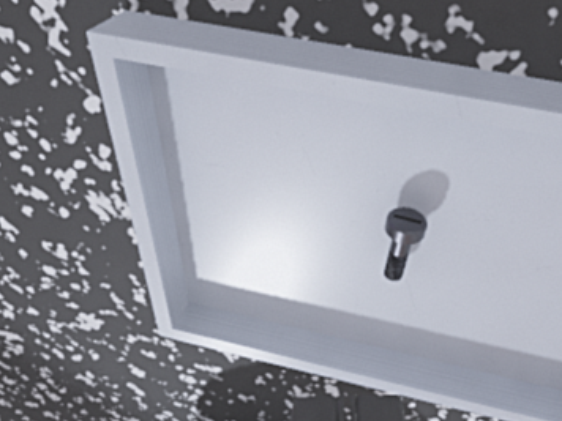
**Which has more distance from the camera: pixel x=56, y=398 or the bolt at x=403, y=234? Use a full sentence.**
Comparing the bolt at x=403, y=234 with pixel x=56, y=398, the object at greater depth is pixel x=56, y=398.

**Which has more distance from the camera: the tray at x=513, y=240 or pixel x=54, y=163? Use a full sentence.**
Comparing pixel x=54, y=163 with the tray at x=513, y=240, the object at greater depth is pixel x=54, y=163.

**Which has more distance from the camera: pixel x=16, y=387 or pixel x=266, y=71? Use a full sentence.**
Comparing pixel x=266, y=71 with pixel x=16, y=387, the object at greater depth is pixel x=16, y=387.

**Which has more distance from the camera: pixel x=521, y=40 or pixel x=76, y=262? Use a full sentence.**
Comparing pixel x=76, y=262 with pixel x=521, y=40, the object at greater depth is pixel x=76, y=262.

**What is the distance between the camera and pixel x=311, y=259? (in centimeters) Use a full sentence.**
The estimated depth of pixel x=311, y=259 from the camera is 16.9 centimetres.

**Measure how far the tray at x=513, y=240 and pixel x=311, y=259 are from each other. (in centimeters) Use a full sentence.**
As the crow flies, the tray at x=513, y=240 to pixel x=311, y=259 is 6.3 centimetres.

